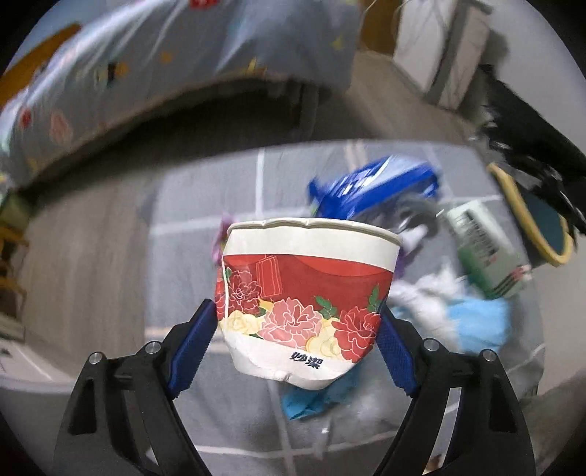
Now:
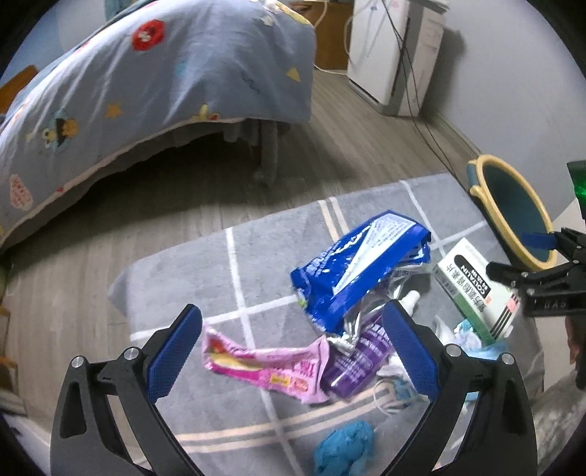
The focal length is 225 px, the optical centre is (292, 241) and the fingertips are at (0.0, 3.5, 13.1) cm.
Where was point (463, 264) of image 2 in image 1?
[472, 219]
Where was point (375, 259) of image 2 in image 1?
[384, 182]
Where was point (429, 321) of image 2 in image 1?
[434, 262]
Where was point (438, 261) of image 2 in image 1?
[447, 210]
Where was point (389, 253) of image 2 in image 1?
[398, 180]
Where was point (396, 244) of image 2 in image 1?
[404, 173]
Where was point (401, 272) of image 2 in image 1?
[407, 204]
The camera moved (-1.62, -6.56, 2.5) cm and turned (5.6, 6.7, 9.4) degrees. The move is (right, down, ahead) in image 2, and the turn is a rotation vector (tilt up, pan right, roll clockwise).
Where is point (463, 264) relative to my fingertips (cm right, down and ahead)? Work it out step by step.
Match in image 1: (472, 219)
Lens distortion: too large to triangulate
Estimated depth ≈ 20.9 cm
Right of the camera ≈ 20.1 cm
Down from the camera ≈ 2.7 cm
From the fingertips = (right, down, depth) − fingertips = (20.1, 2.7, 20.9) − (0.0, 3.5, 13.1) = (20.1, -0.8, 7.8) cm
Between the fingers? no
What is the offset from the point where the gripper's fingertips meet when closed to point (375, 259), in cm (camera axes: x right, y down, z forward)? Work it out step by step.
Match in image 1: (384, 182)
Lens distortion: too large to triangulate
Estimated depth ≈ 19.0 cm
Right of the camera ≈ 7.3 cm
Down from the camera ≈ 1.5 cm
From the fingertips = (right, down, depth) − fingertips = (7.3, 1.5, 19.0) − (0.0, 3.5, 13.1) = (7.3, -2.0, 5.9) cm
Between the fingers? no
